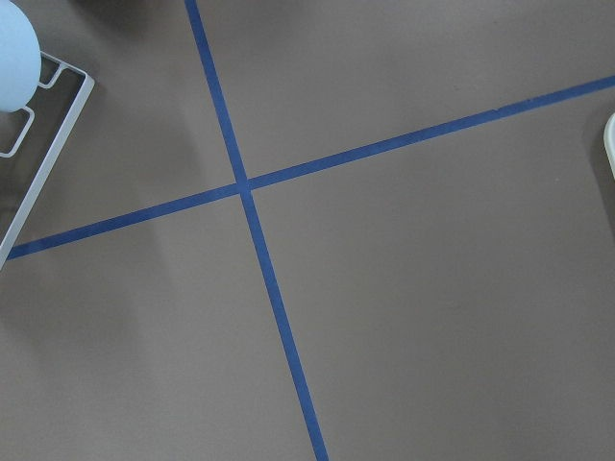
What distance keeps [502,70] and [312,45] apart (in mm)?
171

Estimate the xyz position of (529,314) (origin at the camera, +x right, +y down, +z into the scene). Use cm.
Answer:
(19.3, 7.1, 38.8)

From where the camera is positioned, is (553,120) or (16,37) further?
(553,120)

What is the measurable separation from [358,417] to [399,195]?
193mm

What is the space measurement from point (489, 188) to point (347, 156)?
129 millimetres

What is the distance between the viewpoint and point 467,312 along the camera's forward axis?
38.6 centimetres

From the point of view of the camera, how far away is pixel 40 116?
1.251 ft

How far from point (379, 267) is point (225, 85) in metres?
0.208

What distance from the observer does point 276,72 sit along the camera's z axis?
1.295 feet

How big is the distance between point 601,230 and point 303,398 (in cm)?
30.0

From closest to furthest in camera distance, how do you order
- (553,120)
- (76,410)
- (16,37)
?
1. (16,37)
2. (76,410)
3. (553,120)

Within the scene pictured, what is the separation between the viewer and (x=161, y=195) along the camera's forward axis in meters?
0.385

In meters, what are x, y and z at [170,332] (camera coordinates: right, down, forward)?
(-0.116, 0.084, 0.378)

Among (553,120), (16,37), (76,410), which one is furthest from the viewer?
(553,120)

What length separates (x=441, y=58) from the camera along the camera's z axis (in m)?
0.400

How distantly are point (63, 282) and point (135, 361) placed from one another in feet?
0.297

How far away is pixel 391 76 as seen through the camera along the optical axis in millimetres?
397

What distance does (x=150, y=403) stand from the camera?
37.4cm

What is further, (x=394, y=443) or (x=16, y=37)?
(x=394, y=443)

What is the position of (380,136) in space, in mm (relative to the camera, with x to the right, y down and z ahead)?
(64, -85, 394)

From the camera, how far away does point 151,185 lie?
385mm

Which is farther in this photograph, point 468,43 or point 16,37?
point 468,43

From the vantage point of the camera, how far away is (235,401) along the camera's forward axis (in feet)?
1.234
